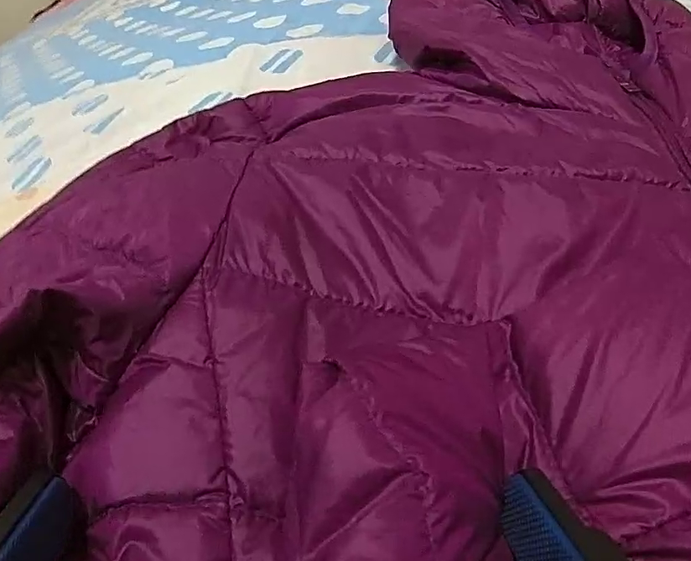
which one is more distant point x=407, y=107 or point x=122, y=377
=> Point x=407, y=107
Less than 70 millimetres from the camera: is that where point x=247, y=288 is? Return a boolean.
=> False
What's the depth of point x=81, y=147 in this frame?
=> 289 millimetres
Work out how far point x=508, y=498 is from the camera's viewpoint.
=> 94 millimetres
